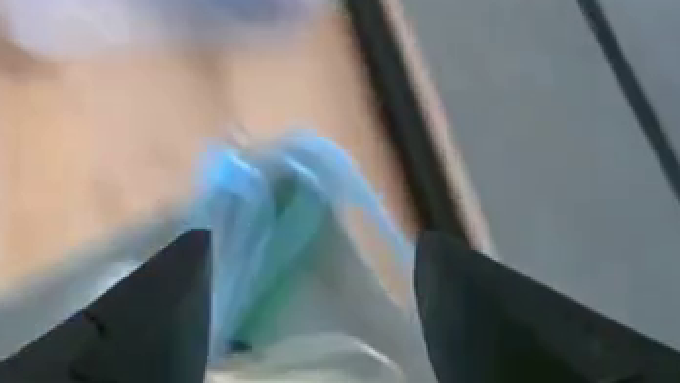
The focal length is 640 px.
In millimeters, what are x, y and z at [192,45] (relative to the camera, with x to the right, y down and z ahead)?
(-85, -83, 352)

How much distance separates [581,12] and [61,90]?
6.251ft

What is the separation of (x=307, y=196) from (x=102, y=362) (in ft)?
0.72

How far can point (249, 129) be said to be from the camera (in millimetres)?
351

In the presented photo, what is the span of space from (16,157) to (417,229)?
0.22m

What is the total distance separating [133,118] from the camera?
1.066 feet

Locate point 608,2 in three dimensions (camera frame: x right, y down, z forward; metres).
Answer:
(0.813, -0.579, 2.015)

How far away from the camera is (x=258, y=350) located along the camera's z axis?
0.27 meters

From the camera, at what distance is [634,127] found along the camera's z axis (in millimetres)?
1854

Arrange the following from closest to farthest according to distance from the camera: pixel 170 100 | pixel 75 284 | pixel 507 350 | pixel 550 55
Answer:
pixel 507 350
pixel 75 284
pixel 170 100
pixel 550 55

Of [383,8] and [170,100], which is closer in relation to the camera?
[170,100]

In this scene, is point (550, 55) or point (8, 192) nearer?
point (8, 192)

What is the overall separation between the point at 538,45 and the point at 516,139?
333 mm

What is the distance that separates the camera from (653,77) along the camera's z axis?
196.9cm

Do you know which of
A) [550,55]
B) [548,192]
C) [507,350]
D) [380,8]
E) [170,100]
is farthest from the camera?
[550,55]

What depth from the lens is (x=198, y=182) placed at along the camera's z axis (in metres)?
0.33

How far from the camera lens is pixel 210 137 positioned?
34.0 cm

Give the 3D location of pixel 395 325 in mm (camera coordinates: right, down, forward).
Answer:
(24, 59, 294)

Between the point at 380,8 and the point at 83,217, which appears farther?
the point at 380,8

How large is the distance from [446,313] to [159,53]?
0.29m

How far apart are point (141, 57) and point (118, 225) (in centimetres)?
9.8

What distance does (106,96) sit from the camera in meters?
0.32

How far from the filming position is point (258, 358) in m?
0.27
